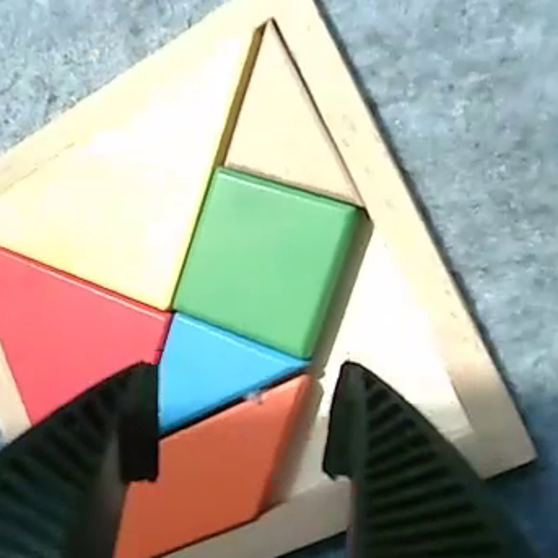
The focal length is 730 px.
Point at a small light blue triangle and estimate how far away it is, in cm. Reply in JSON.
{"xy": [215, 368], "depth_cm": 17.4}
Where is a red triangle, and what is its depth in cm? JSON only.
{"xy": [54, 331], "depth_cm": 19.1}
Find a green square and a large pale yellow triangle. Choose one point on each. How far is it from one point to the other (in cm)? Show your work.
Green square: pixel (264, 261), depth ≈ 17.0 cm
Large pale yellow triangle: pixel (117, 207), depth ≈ 18.5 cm
Gap in the image plane ≈ 3.8 cm
Depth gap = 18.5 - 17.0 = 1.5 cm
Distance = √(gap in the image plane² + depth gap²) = √(3.8² + 1.5²) = 4.1 cm
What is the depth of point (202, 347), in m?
0.176
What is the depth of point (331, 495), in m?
0.165
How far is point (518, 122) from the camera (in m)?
0.159
